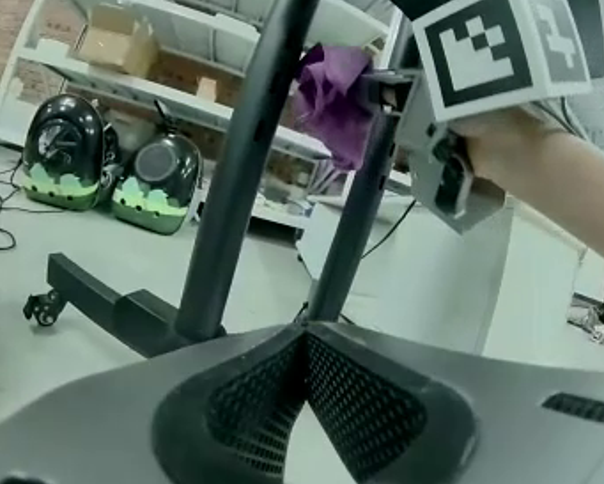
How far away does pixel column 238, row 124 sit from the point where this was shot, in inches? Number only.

9.3

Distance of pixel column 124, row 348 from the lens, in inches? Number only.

15.2

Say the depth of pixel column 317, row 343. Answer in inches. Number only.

4.1

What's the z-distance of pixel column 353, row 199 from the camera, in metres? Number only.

0.376

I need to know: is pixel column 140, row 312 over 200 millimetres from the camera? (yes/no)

Yes.

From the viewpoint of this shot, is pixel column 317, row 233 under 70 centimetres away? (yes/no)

No.

